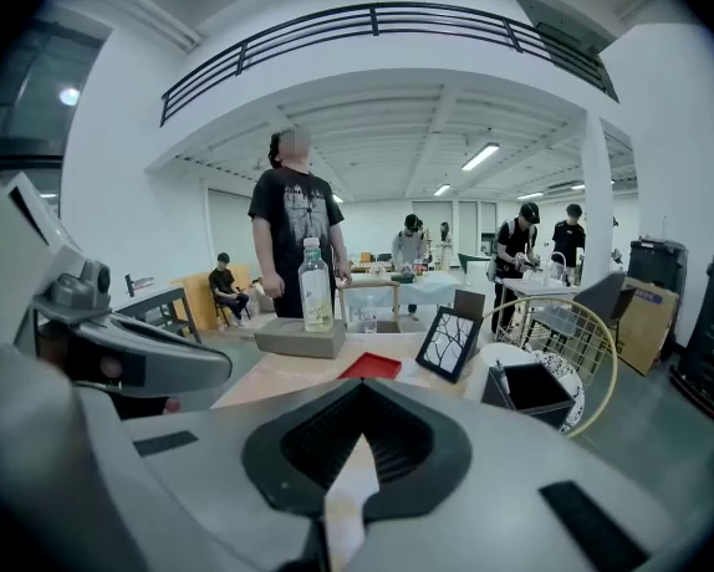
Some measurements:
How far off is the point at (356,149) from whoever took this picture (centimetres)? It's about 283 cm away.
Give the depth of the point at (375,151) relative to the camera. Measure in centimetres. That's 290 cm.
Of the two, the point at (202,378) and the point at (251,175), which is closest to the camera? The point at (202,378) is the nearer one.
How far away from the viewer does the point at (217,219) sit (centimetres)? It's roughly 293 cm from the lens.
